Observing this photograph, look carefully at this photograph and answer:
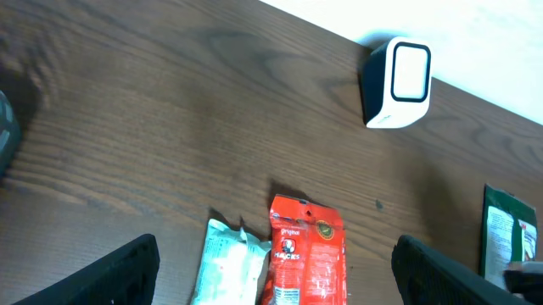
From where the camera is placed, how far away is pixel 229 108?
0.379m

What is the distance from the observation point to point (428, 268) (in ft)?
0.245

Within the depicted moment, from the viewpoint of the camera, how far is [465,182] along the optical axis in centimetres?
50.1

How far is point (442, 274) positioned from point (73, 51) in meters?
0.413

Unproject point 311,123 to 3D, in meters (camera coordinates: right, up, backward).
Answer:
(0.059, 0.045, -0.417)

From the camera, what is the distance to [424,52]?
1.328ft

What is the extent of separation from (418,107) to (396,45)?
9.7 cm

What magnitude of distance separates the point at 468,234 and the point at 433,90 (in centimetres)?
26.9

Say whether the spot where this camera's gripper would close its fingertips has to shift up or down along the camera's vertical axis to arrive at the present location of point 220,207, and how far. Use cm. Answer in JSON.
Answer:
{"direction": "down", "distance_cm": 3.6}

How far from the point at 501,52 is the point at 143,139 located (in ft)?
1.842

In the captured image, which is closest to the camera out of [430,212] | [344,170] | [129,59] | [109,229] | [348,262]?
[109,229]

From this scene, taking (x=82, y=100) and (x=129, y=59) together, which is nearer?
(x=82, y=100)

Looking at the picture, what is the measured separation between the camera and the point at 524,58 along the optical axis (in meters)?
0.450

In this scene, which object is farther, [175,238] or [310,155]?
[310,155]

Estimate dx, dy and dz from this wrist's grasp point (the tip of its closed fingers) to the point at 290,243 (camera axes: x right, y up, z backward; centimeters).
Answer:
(2.2, -7.4, -23.3)

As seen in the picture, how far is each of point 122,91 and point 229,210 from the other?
0.199 m

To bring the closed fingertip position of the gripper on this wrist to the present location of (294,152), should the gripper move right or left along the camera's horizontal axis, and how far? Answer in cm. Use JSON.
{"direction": "right", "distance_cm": 3.2}

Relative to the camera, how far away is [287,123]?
0.404 m

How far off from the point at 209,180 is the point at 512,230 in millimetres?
553

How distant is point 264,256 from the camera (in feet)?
1.069

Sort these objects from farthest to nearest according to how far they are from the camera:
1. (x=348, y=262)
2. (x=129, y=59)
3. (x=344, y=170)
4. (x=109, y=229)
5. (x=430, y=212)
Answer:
(x=430, y=212) > (x=344, y=170) > (x=348, y=262) > (x=129, y=59) > (x=109, y=229)

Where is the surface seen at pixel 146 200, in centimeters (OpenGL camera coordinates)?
(-14.9, -5.6, -32.3)

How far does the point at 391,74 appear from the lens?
0.392 meters

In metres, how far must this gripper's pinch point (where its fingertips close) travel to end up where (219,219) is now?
0.264

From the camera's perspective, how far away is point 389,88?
394 mm

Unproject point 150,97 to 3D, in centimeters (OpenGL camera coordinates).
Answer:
(-15.5, 7.0, -34.7)
